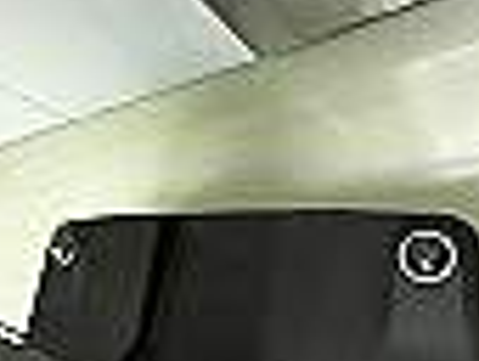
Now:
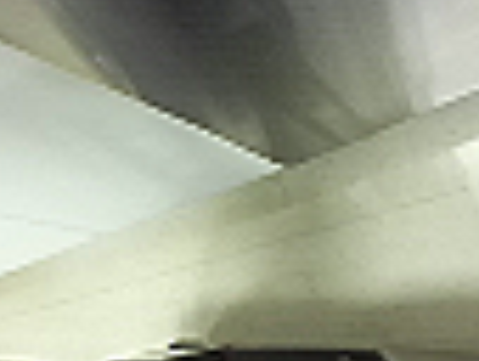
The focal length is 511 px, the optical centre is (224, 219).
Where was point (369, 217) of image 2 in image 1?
[331, 114]
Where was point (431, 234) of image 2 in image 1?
[385, 130]
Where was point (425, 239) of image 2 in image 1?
[379, 135]
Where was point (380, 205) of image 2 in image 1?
[342, 103]
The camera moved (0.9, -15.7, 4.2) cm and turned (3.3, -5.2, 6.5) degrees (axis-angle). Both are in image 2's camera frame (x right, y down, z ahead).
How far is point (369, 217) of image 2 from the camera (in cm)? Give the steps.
Match in image 1: (331, 114)
Lens distortion: small
With the camera's turn undone = (331, 114) rotated by (-3.3, 5.2, -6.5) degrees = (368, 128)
Parallax in y = 128 - 217 = -89 px
Pixels from centre = 128 - 219 = -91 px
Depth = (focal length · move down - pixels from centre · move ahead) / parallax = (511 · (-15.7) - (-91) · 4.2) / (-89) = (-8022.7 - (-382.2)) / (-89) = -7640.5 / (-89) = 85.8 cm
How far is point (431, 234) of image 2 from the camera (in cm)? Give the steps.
Match in image 1: (385, 130)
Lens distortion: small
With the camera's turn undone = (385, 130) rotated by (-3.3, 5.2, -6.5) degrees = (426, 137)
Parallax in y = 137 - 234 = -97 px
Pixels from centre = 137 - 219 = -82 px
Depth = (focal length · move down - pixels from centre · move ahead) / parallax = (511 · (-15.7) - (-82) · 4.2) / (-97) = (-8022.7 - (-344.4)) / (-97) = -7678.3 / (-97) = 79.2 cm
